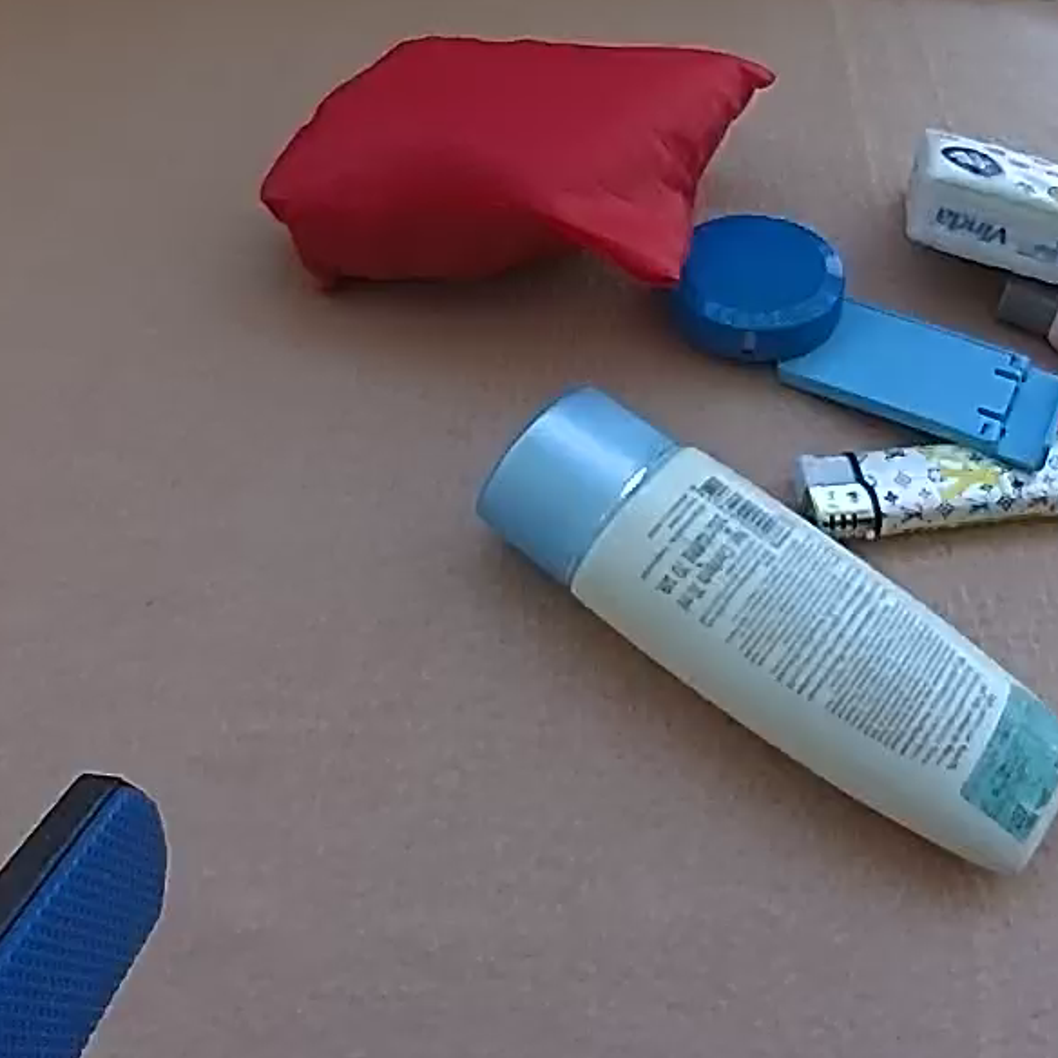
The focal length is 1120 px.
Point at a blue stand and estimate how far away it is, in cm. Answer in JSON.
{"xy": [868, 339], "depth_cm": 32.3}
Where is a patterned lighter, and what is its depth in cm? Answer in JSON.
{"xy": [959, 488], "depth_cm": 29.2}
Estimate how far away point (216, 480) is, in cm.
27.6
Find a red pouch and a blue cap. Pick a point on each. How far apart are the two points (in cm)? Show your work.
Red pouch: at (506, 158), depth ~ 28.9 cm
Blue cap: at (758, 287), depth ~ 31.9 cm
Difference in the image plane ~ 7.6 cm
Depth difference = 31.9 - 28.9 = 3.0 cm
Total distance = sqrt(difference in the image plane**2 + depth difference**2) = sqrt(7.6**2 + 3.0**2) = 8.2 cm
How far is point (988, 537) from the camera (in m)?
0.29
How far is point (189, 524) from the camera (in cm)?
26.7
